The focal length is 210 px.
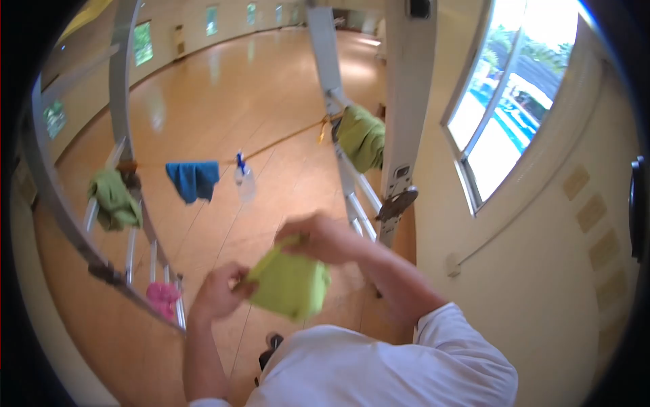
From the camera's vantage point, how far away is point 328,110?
59.4 cm

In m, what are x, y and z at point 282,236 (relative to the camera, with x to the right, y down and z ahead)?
(-0.071, 0.040, 0.312)

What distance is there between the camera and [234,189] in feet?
6.214

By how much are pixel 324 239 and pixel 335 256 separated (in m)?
0.033

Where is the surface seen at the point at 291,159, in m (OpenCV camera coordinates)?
(-0.424, -0.562, 2.286)

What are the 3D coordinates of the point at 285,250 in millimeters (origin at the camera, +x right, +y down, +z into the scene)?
(-68, 64, 321)

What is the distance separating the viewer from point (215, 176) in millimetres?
603

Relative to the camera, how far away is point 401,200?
18.85 inches

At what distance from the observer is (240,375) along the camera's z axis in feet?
3.544

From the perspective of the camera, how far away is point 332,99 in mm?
547

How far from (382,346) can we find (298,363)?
140 millimetres

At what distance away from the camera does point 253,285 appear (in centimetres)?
33.5

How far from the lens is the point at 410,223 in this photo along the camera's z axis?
1.956 metres

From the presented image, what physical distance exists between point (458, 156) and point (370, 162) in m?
1.258

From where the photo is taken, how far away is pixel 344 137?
432mm
